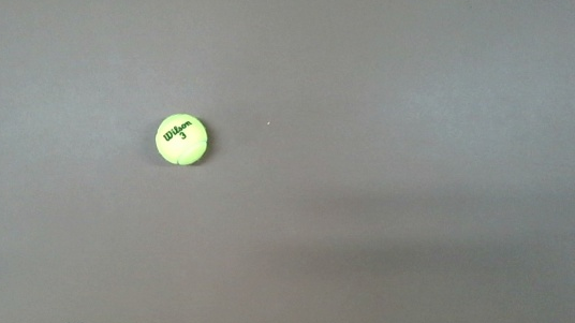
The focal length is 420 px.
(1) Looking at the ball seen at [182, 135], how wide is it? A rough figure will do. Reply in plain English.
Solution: About 7cm.
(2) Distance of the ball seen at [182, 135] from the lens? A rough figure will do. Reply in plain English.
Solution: Its depth is about 54cm.
